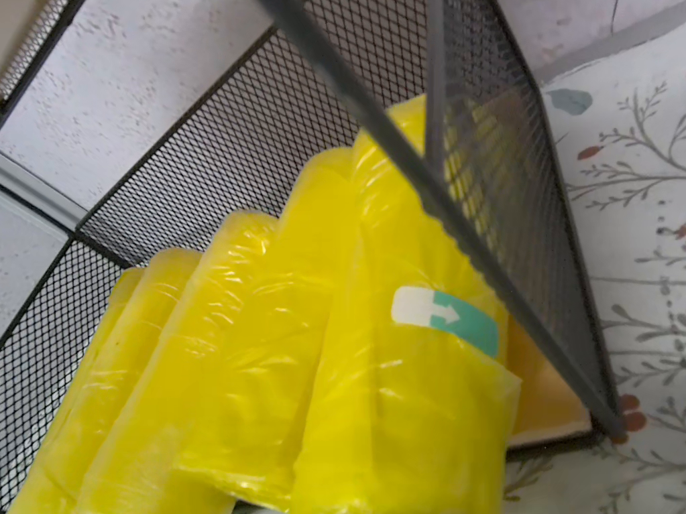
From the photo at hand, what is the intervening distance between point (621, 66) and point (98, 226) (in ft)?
1.037

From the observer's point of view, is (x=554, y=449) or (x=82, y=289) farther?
(x=82, y=289)

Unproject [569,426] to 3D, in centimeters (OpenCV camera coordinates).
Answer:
(6.3, 4.4, 11.4)

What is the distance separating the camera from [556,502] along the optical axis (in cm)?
11.4

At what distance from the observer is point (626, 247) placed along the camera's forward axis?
14.2 centimetres

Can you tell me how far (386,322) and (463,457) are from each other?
0.105 feet

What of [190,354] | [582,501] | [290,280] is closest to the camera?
[582,501]

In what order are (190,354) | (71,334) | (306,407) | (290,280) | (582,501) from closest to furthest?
(582,501)
(306,407)
(290,280)
(190,354)
(71,334)

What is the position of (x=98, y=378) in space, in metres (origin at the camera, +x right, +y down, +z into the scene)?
(-0.113, 0.055, 0.222)

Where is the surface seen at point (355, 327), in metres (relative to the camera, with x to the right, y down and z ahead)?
(0.004, 0.016, 0.108)

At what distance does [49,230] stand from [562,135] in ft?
2.092

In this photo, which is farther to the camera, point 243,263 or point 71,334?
point 71,334

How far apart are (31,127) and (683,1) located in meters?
0.573

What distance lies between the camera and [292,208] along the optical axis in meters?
0.193

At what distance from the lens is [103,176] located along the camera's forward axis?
54.6 centimetres

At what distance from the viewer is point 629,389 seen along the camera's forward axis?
117 mm

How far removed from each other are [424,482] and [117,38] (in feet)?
1.325

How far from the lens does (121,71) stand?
0.407 meters

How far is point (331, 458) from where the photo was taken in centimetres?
9.3

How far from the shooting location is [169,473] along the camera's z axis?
166 millimetres

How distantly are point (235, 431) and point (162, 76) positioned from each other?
0.332 m

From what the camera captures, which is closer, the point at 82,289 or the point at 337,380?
the point at 337,380

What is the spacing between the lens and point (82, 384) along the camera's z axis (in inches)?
9.55
